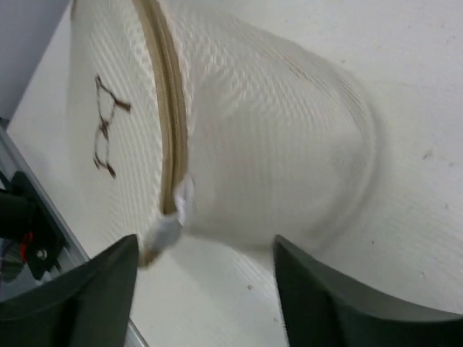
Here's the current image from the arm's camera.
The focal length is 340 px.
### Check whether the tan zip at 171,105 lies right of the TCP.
no

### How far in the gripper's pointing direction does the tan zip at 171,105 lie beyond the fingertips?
approx. 29 mm

